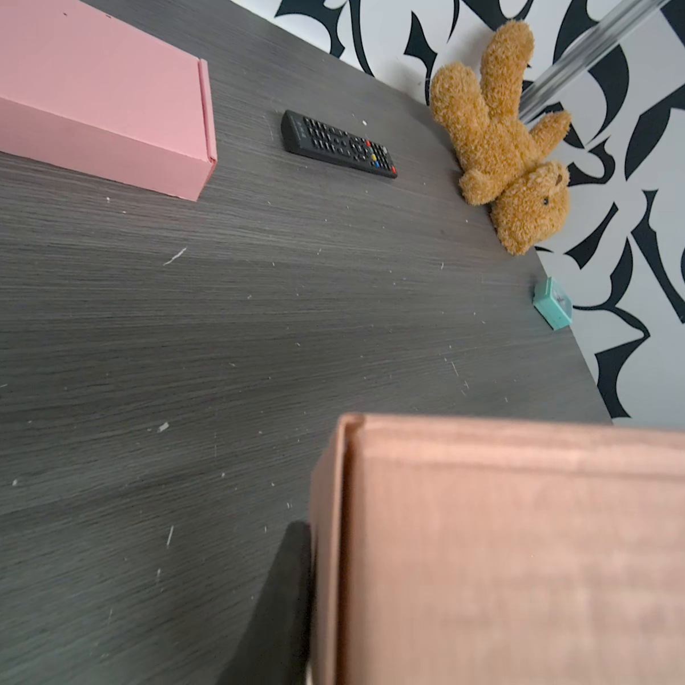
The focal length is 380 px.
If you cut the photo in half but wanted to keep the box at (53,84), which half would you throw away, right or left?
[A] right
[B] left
A

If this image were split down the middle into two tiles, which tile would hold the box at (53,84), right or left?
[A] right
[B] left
B

